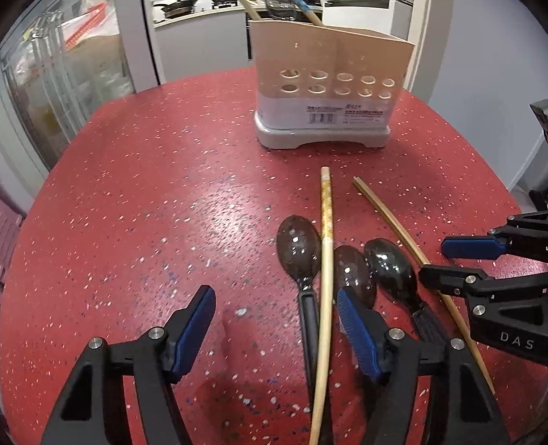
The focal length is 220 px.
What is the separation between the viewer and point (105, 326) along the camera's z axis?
11.8 cm

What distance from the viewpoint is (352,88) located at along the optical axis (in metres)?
0.17

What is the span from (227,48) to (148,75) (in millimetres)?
1468

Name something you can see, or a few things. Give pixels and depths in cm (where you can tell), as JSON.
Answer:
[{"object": "beige utensil holder", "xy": [323, 84], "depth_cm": 16.9}, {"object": "glass-door cabinet", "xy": [56, 73]}, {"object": "red speckled table", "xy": [146, 200], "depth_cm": 19.0}, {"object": "kitchen counter", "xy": [201, 13]}]

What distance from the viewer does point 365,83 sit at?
167 mm

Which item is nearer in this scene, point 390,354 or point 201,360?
point 390,354

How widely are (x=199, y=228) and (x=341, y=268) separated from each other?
0.364 feet

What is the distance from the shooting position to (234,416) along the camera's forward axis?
0.299 feet

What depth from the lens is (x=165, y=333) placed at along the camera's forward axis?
70 millimetres

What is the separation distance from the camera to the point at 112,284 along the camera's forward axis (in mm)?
139

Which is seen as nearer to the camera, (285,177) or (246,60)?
(285,177)

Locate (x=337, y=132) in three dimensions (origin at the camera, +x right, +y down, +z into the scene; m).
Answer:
(0.066, -0.094, 0.213)

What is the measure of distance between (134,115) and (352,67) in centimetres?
37.7

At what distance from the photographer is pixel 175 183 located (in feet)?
0.66

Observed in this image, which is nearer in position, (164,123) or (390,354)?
(390,354)

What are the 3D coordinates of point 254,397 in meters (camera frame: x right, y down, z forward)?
(-0.011, 0.100, 0.099)

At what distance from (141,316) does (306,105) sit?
0.22 meters

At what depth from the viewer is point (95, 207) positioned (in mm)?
188
